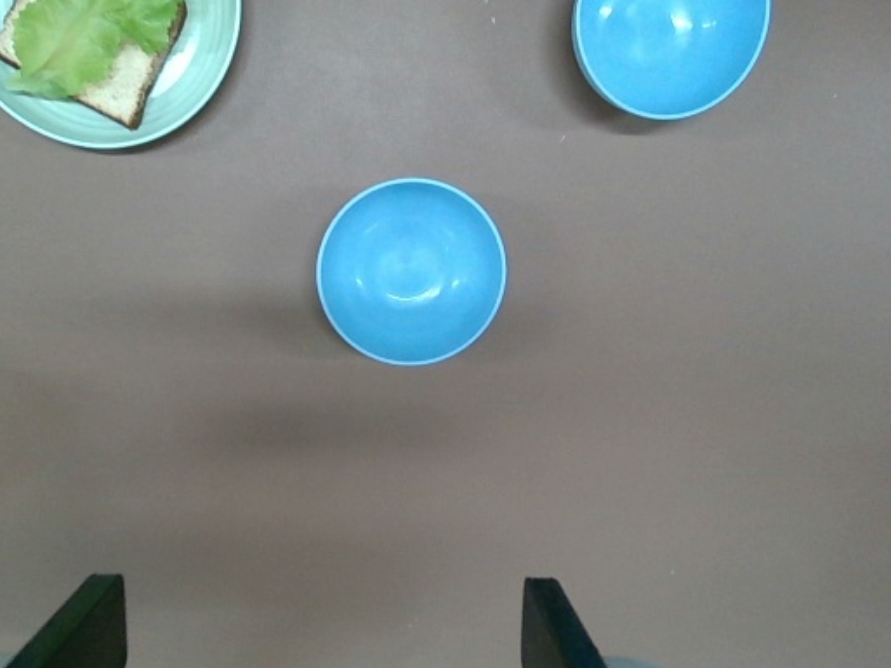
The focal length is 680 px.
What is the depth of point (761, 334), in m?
0.56
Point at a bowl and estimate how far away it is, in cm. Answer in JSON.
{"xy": [412, 261], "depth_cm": 51.6}
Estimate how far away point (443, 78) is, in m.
0.50
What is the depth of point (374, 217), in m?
0.50
